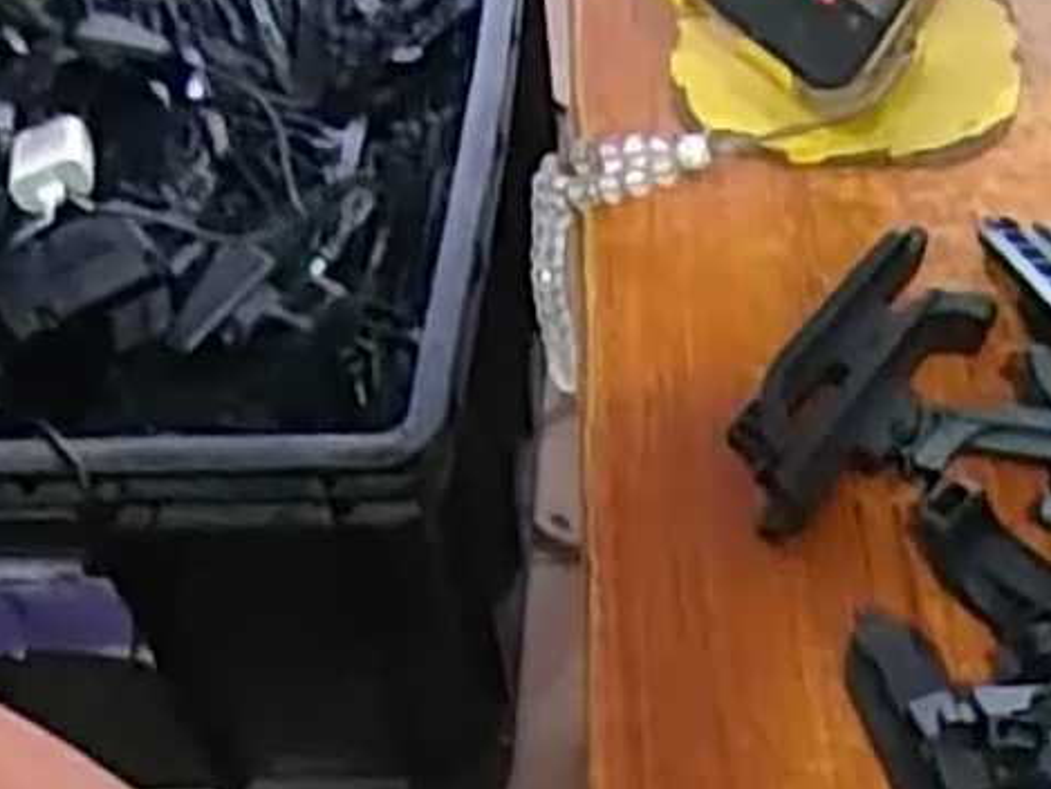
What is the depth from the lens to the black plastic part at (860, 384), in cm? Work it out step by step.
Opposite edges: (986, 292), (767, 539)
Real size parallel to the image plane ≈ 7.0 cm
Size in pixels = √((986 - 767)² + (539 - 292)²) = 330 px
Focal length ≈ 1710 px
Depth = focal length · real size / size in pixels = 1710 · 7.0 / 330 = 36.3 cm
